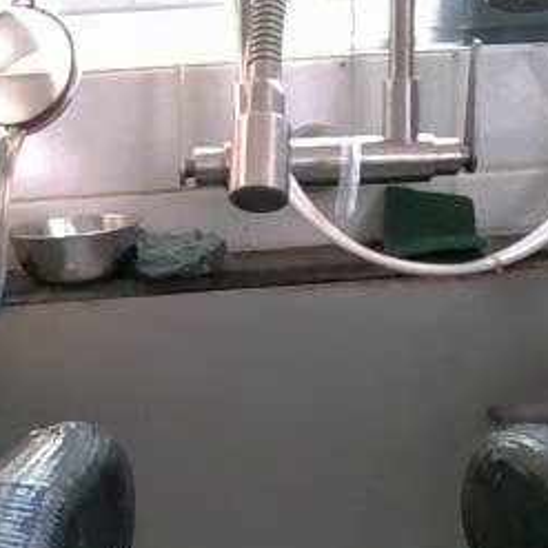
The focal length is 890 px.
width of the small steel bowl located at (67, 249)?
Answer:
Close to 7.4 cm.
